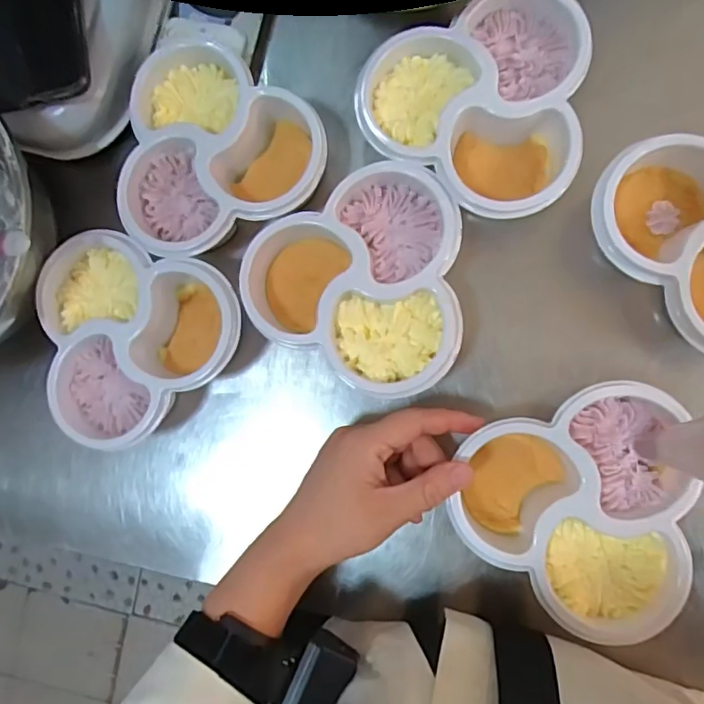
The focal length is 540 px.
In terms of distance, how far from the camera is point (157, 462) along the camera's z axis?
0.390 metres

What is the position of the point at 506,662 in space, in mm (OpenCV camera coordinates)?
(80, 161, 278)

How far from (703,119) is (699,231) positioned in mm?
190

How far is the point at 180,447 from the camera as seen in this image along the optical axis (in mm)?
387

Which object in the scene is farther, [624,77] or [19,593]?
[19,593]

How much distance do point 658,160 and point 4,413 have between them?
1.608 feet

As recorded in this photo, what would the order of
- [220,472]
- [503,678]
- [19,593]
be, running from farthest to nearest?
[19,593]
[220,472]
[503,678]

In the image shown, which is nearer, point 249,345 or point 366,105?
point 366,105

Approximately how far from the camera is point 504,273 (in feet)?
1.181

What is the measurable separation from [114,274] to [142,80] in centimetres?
13.3

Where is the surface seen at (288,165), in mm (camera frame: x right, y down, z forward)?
(-45, -132, 378)

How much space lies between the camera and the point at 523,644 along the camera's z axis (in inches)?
11.55

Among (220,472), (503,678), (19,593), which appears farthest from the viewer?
(19,593)

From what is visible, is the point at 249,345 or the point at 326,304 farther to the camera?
the point at 249,345

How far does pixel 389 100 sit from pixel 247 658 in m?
0.341

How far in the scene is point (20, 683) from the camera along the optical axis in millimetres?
1180

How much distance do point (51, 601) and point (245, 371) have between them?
113.1 centimetres

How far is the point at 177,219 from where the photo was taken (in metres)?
0.364

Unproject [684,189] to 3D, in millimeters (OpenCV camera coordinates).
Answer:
(208, -101, 334)

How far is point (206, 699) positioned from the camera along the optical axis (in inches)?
10.41

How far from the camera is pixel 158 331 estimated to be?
1.213 ft

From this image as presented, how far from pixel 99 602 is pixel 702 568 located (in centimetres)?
121.5

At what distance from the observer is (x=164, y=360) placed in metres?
0.375
